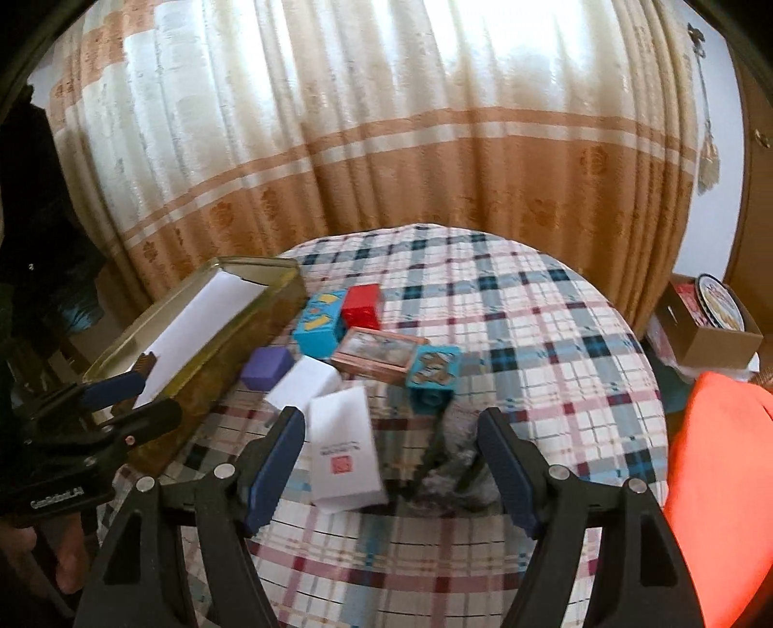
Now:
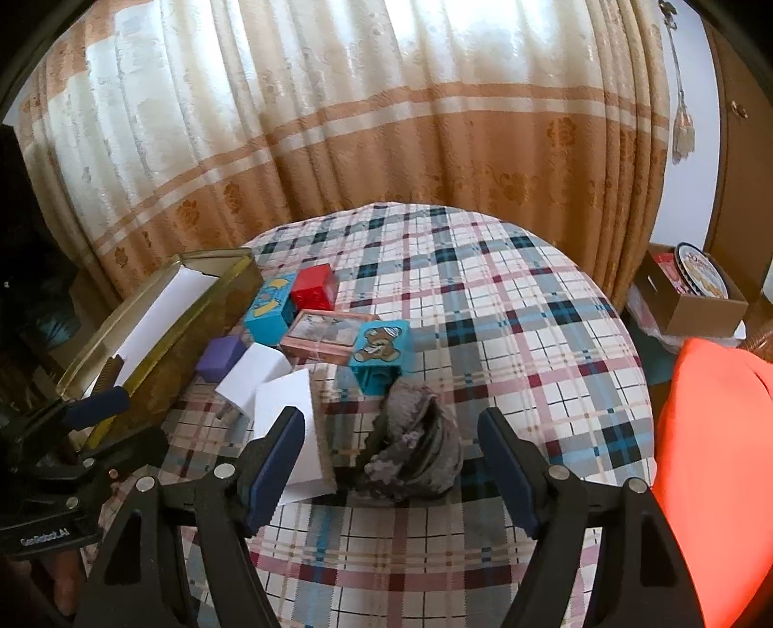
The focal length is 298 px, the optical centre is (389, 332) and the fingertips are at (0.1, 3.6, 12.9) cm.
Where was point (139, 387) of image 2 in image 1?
[181, 389]
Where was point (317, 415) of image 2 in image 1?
[370, 430]
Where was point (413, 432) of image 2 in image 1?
[469, 450]
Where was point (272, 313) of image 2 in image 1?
[323, 328]
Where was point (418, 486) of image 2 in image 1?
[469, 499]
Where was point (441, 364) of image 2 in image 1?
[485, 389]
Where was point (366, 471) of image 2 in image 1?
[425, 484]
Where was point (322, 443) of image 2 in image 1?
[375, 457]
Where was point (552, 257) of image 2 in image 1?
[586, 292]
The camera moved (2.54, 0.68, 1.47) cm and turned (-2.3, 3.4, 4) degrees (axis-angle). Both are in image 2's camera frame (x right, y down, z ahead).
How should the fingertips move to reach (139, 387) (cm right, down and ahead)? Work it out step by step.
Match in image 1: (181, 389)
Lens distortion: too large to triangulate
Estimated depth ≈ 18.1 cm
Right of the camera ≈ -21.1 cm
Down from the camera ≈ 4.6 cm
Offset = (right, down, depth) - fingertips = (-21.1, 4.6, 18.1) - (0.1, 3.6, 12.9) = (-21.2, 1.0, 5.2) cm
If I closed now, would that point be between the fingertips? no
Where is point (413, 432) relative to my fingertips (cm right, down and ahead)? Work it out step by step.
Match in image 1: (469, 450)
Lens distortion: too large to triangulate
Estimated depth ≈ 13.3 cm
Right of the camera ≈ 1.1 cm
Down from the camera ≈ 4.7 cm
Offset = (right, down, depth) - fingertips = (1.1, 4.7, 13.3) - (0.1, 3.6, 12.9) = (1.0, 1.1, 0.4) cm
If I closed now, would that point be between the fingertips? maybe
